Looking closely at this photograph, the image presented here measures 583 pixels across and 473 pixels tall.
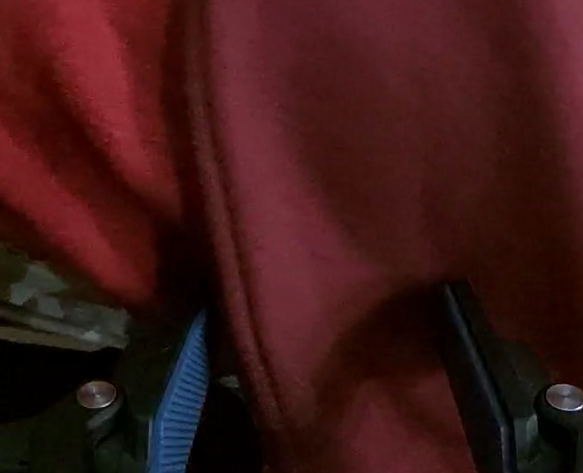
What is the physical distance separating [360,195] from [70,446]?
0.072m

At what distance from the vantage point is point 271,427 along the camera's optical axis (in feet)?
0.354

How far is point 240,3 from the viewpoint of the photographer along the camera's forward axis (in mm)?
101

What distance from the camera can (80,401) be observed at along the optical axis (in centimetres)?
8.0

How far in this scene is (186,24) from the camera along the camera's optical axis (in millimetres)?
102

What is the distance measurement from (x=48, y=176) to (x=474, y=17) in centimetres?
9.5

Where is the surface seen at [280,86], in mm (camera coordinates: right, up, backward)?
(-2, 29, -104)

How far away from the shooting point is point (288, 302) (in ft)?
0.350

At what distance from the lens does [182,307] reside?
0.377ft

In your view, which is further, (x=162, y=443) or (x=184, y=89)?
(x=184, y=89)

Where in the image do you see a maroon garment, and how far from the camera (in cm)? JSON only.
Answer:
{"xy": [556, 12], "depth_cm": 9.7}

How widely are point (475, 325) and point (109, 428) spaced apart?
0.219ft

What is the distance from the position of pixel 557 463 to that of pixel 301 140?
7.5 centimetres

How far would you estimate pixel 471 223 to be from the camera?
11.2 cm

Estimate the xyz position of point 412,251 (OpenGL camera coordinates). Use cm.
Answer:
(2.5, -0.3, -11.3)

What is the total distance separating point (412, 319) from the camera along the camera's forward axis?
4.54 inches

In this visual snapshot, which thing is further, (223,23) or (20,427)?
(223,23)
